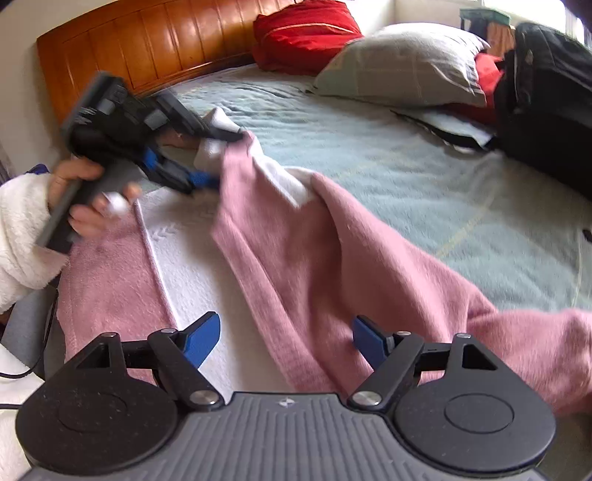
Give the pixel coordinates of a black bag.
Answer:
(547,99)

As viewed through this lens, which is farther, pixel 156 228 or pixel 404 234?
pixel 156 228

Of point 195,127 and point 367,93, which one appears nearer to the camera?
point 195,127

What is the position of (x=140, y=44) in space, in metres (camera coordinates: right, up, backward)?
(-0.658, 0.943, -0.829)

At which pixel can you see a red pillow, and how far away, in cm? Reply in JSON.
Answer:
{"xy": [306, 33], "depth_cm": 83.4}

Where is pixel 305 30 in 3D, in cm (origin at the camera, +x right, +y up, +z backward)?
(7.6, 89.7, -83.3)

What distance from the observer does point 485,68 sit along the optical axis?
0.493 metres

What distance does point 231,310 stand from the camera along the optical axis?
0.690 feet

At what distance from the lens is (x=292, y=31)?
83.0 cm

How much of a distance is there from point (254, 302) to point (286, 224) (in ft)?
0.284

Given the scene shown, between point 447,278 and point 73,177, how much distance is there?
0.323 metres

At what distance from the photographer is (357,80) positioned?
0.550m

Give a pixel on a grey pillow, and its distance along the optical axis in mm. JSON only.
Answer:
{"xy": [403, 62], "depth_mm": 471}

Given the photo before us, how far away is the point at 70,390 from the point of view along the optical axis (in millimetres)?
48

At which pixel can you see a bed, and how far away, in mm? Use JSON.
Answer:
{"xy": [370, 155], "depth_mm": 368}

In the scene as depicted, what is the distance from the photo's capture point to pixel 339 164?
35.4 cm

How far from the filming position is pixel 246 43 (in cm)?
112.8

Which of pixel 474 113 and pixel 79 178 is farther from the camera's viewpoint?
pixel 474 113

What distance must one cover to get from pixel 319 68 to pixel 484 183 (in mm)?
712

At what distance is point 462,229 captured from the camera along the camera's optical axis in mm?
248

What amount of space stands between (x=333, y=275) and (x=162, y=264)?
163mm
